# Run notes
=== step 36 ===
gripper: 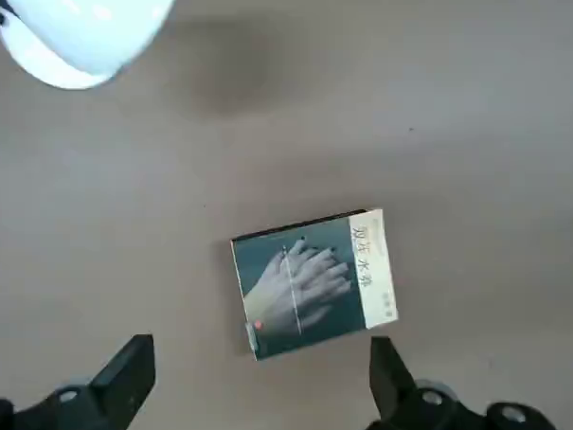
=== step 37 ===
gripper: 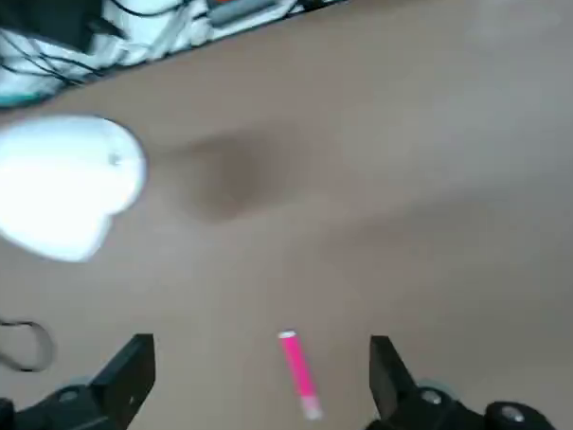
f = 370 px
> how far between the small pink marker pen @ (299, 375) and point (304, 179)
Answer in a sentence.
The small pink marker pen @ (299, 375) and point (304, 179) are 28.3 cm apart.
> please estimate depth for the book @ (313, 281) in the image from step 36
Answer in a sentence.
Measured from the camera, the book @ (313, 281) in the image from step 36 is 48.7 cm away.
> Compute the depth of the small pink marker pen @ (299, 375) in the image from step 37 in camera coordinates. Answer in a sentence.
The z-distance from the camera to the small pink marker pen @ (299, 375) in the image from step 37 is 52.7 cm.
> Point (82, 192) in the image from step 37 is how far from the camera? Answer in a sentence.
In camera coordinates, point (82, 192) in the image from step 37 has a depth of 24.8 cm.
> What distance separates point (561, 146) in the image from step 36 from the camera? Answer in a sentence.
The estimated depth of point (561, 146) in the image from step 36 from the camera is 55.1 cm.
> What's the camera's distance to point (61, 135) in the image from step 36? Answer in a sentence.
The distance from the camera to point (61, 135) in the image from step 36 is 43.5 cm.
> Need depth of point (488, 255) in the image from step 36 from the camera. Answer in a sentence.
In camera coordinates, point (488, 255) in the image from step 36 has a depth of 55.3 cm.
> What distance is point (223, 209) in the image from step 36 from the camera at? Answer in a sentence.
The distance from the camera to point (223, 209) in the image from step 36 is 48.0 cm.
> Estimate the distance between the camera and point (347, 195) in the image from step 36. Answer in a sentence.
Relative to the camera, point (347, 195) in the image from step 36 sits at a depth of 50.6 cm.
